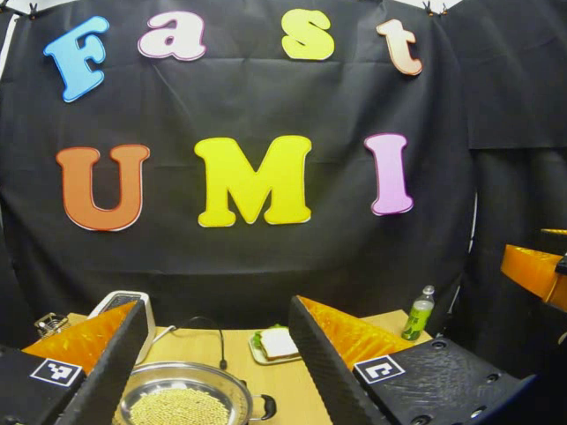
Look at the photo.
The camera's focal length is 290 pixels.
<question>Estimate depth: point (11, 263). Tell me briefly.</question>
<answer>Maybe 0.624 meters.</answer>
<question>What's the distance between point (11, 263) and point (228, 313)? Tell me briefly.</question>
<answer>Approximately 0.796 meters.</answer>
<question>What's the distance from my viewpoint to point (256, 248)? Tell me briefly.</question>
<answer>I'd estimate 0.844 meters.</answer>
